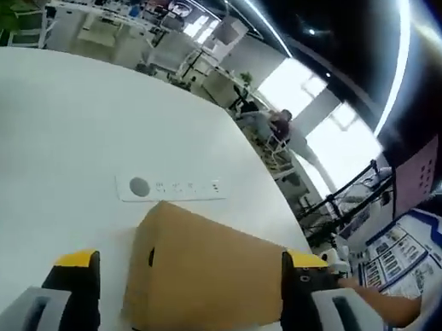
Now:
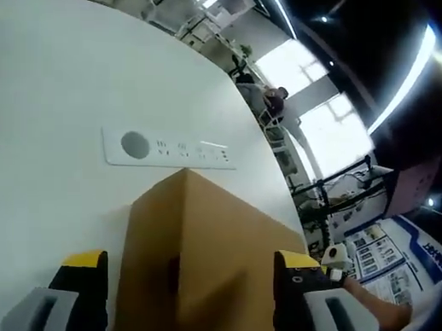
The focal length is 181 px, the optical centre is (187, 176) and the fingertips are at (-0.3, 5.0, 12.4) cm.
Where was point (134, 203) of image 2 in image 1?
[139, 226]
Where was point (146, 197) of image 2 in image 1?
[144, 220]
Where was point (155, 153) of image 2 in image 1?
[155, 192]
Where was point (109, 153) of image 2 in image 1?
[121, 193]
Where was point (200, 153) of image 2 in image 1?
[191, 188]
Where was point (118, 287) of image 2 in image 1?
[125, 287]
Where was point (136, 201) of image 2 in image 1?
[140, 225]
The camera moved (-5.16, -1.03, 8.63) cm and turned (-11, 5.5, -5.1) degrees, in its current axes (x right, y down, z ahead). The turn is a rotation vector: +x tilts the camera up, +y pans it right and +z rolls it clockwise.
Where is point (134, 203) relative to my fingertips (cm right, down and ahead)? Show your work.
In image 1: (139, 226)
Lens distortion: too large to triangulate
Depth ≈ 18.9 cm
Right of the camera ≈ -5.7 cm
Down from the camera ≈ 2.9 cm
From the fingertips = (right, down, depth) - fingertips = (-5.7, 2.9, 18.9) - (-0.3, 5.0, 12.4) = (-5.4, -2.1, 6.5) cm
Between the fingers? no
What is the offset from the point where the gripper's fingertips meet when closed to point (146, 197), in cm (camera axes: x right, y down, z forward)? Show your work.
In image 1: (144, 220)
Lens distortion: small
Corrected for the turn = (144, 220) rotated by (11, -5.5, 5.1) degrees = (124, 180)
Shift in x = 124 - 146 = -22 px
Pixels from centre = 124 - 187 = -63 px
Depth = (focal length · move right - pixels from centre · move ahead) / shift = (181 · (-5.16) - (-63) · 8.63) / (-22) = (-933.96 - (-543.69)) / (-22) = -390.27 / (-22) = 17.7 cm
Right of the camera = (x - centre x) · depth / focal length = (146 - 187) · 17.7 / 181 = -4.0 cm
Down from the camera = (y - centre y) · depth / focal length = (197 - 176) · 17.7 / 181 = 2.1 cm
From the fingertips = (right, down, depth) - fingertips = (-4.0, 2.1, 17.7) - (-0.3, 5.0, 12.4) = (-3.7, -2.9, 5.3) cm
Between the fingers? no
